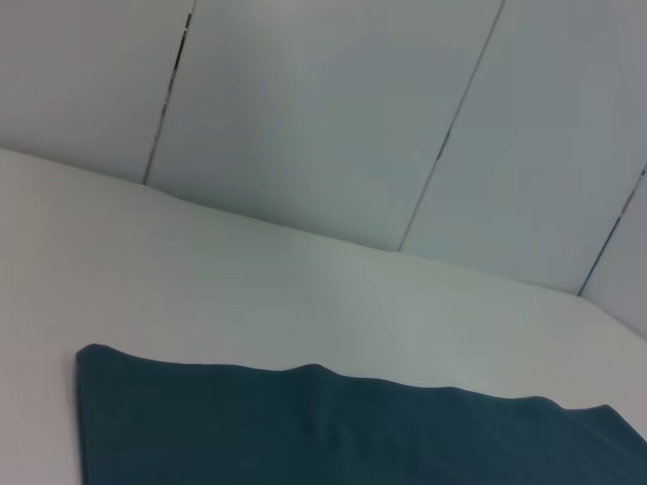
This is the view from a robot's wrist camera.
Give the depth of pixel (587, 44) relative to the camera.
Pixel (587, 44) sits about 91.1 cm away.
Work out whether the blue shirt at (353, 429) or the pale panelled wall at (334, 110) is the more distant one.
Probably the pale panelled wall.
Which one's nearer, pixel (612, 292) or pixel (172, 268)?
Pixel (172, 268), it seems.
